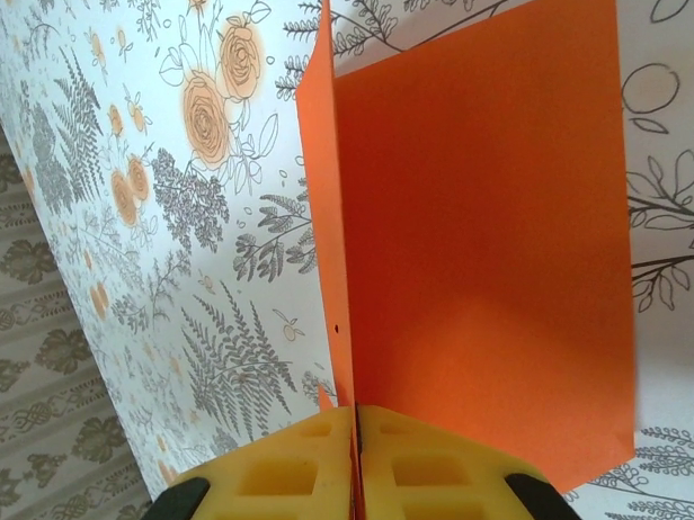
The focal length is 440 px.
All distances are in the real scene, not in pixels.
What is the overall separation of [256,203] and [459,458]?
0.145 metres

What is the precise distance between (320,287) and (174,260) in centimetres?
14.4

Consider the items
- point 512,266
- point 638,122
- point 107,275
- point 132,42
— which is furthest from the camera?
point 107,275

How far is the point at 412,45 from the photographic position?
114 millimetres

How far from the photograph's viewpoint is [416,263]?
122 mm

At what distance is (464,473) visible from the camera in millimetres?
65

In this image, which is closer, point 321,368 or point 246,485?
point 246,485

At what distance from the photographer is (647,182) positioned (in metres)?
0.086

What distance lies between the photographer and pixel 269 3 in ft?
0.482

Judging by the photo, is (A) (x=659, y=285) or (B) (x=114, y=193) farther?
(B) (x=114, y=193)

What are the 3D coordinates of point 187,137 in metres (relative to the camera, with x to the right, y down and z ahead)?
(-0.079, -0.060, 0.217)

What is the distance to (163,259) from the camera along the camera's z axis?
0.289 m

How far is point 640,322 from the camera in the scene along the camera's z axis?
9.4cm

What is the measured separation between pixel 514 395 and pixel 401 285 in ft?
0.137

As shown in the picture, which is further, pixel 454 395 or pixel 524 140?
pixel 454 395

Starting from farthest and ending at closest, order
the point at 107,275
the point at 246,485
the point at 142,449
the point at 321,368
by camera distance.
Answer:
the point at 142,449 > the point at 107,275 > the point at 321,368 > the point at 246,485

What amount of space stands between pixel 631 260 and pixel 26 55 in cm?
48.9

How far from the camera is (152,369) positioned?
0.392 meters

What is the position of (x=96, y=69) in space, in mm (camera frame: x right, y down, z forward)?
(-160, -122, 278)

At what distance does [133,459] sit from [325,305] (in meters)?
0.659

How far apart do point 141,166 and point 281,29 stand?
16.3cm

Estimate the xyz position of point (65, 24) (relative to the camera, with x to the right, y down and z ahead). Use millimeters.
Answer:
(-189, -159, 293)

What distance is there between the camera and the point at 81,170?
0.368m
